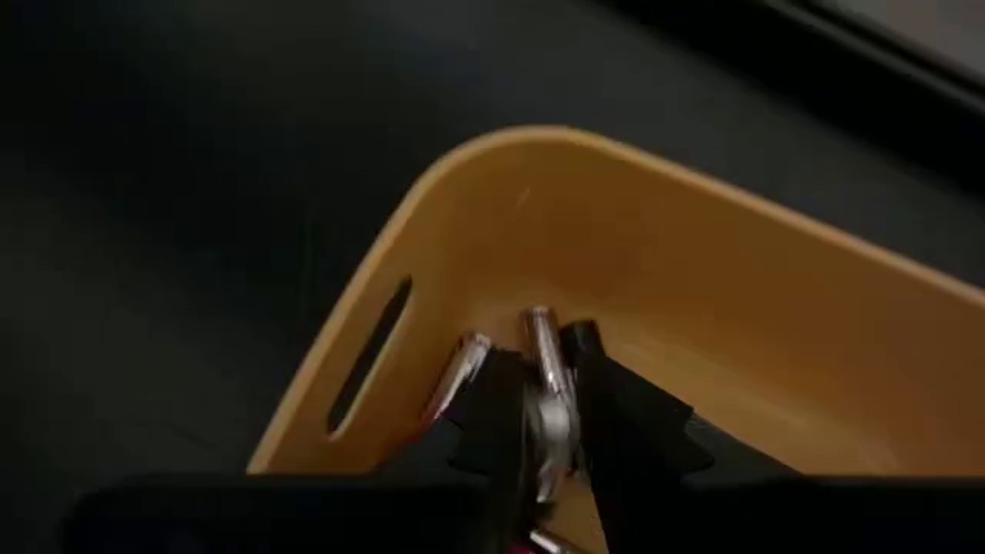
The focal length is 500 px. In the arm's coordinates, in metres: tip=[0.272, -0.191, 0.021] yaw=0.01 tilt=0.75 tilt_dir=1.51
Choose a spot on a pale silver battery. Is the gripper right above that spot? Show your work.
Pale silver battery: pixel (545, 383)
Where the gripper would land: (537, 374)
Offset right in the image ≈ 0.002 m
Offset up in the image ≈ -0.002 m
Image right, in the arm's axes = (cos(yaw), sin(yaw)) = (cos(0.01), sin(0.01)) = (1.000, 0.010)
Image up, in the arm's axes = (-sin(yaw), cos(yaw)) = (-0.010, 1.000)
Move = offset right · image right + offset up · image up = 0.002 · (1.000, 0.010) + (-0.002) · (-0.010, 1.000) = (0.002, -0.002) m
Goal = tip + move = (0.272, -0.191) + (0.002, -0.002) = (0.274, -0.193) m
Length of the move = √(0.002² + (-0.002)²) = 0.003 m
Lined up (within 0.02 m)? 0.003 < 0.02, so yes
